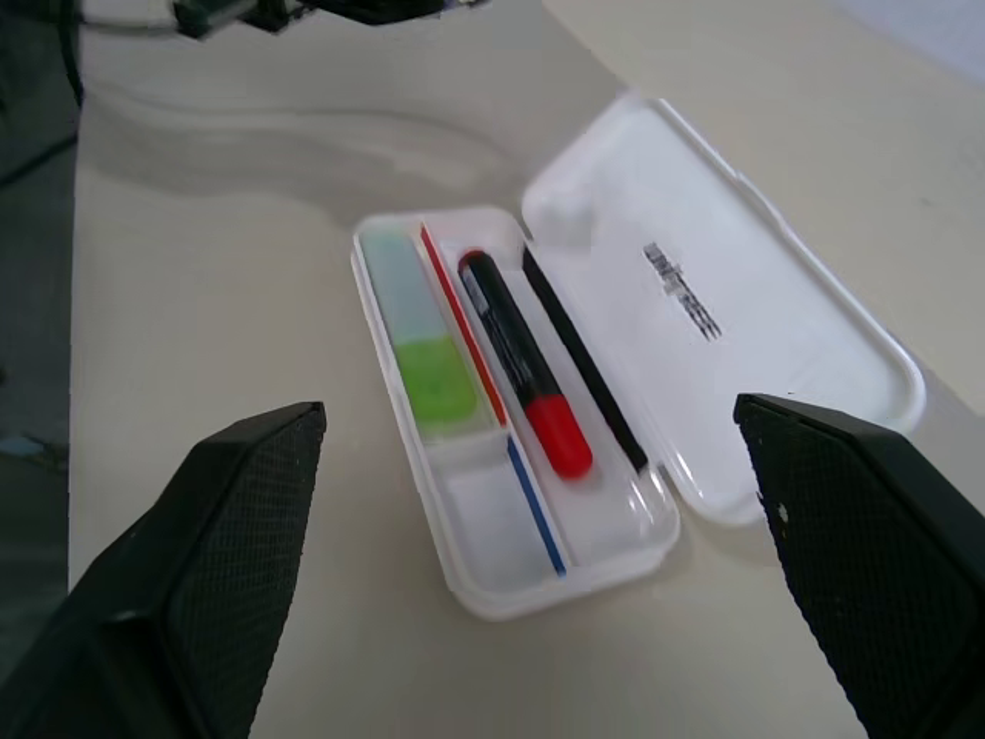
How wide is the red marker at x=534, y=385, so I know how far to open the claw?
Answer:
about 1.6 cm
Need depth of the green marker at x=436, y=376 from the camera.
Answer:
about 25.0 cm
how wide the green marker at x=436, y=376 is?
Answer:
about 2.5 cm
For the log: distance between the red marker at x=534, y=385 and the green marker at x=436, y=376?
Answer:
about 4.0 cm
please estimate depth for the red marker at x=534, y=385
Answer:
about 24.9 cm
